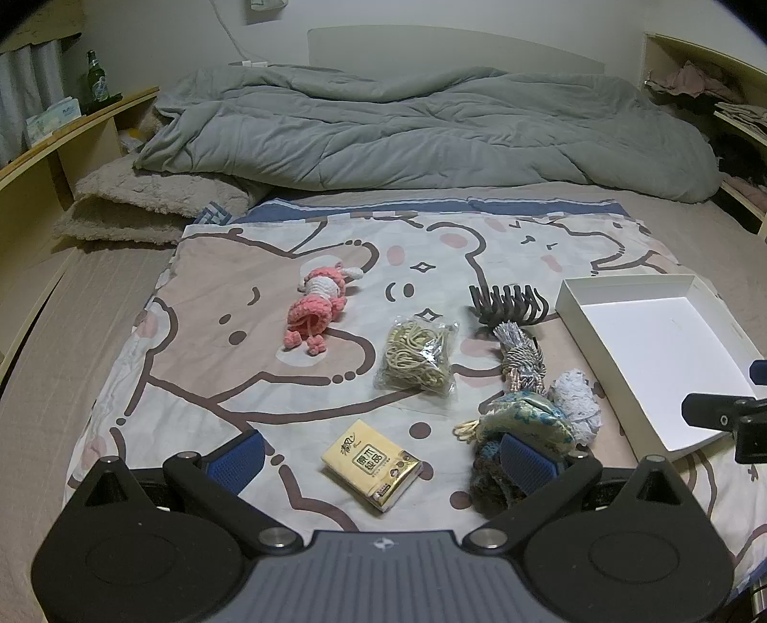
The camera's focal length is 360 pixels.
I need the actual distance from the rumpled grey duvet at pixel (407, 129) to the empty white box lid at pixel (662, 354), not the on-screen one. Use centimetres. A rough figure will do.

74 cm

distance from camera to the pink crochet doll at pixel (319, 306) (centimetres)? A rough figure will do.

41 cm

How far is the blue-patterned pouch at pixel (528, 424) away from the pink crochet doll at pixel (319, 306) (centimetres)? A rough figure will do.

26 cm

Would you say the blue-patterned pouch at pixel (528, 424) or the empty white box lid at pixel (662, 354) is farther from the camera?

the empty white box lid

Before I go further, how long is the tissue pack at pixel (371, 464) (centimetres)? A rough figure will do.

8 cm

